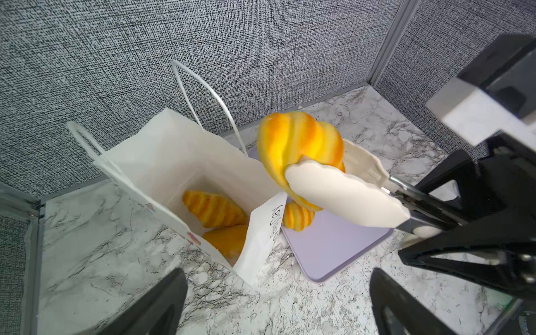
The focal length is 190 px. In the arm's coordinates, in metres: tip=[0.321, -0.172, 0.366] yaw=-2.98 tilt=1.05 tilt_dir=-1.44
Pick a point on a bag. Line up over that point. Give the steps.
Bag: pixel (174, 158)
Going straight down, the gripper lands at: (263, 297)
Offset right in the picture ≈ -0.166 m
Offset up in the picture ≈ 0.190 m
Picture right, in the arm's axes = (cos(yaw), sin(yaw)) = (cos(-2.98), sin(-2.98)) = (-0.987, -0.161)
Picture up, in the arm's axes = (-sin(yaw), cos(yaw)) = (0.161, -0.987)
Move = offset right × picture right + offset up × picture up = -0.166 × (-0.987, -0.161) + 0.190 × (0.161, -0.987) = (0.194, -0.161) m
Target = tip + move = (0.321, -0.172) + (0.194, -0.161) = (0.515, -0.333) m
Distance to move = √(0.194² + (-0.161)²) = 0.252 m
Lined up already (within 0.02 m)? 0.252 ≥ 0.02, so no
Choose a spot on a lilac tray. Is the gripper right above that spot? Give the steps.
Lilac tray: pixel (334, 241)
Going straight down, the gripper lands at: (263, 297)
Offset right in the picture ≈ 0.170 m
Offset up in the picture ≈ 0.109 m
Picture right, in the arm's axes = (cos(yaw), sin(yaw)) = (cos(-2.98), sin(-2.98)) = (-0.987, -0.161)
Picture up, in the arm's axes = (-sin(yaw), cos(yaw)) = (0.161, -0.987)
Move = offset right × picture right + offset up × picture up = 0.170 × (-0.987, -0.161) + 0.109 × (0.161, -0.987) = (-0.150, -0.135) m
Target = tip + move = (0.321, -0.172) + (-0.150, -0.135) = (0.171, -0.307) m
Distance to move = √((-0.150)² + (-0.135)²) = 0.202 m
Lined up (within 0.02 m)? 0.202 ≥ 0.02, so no
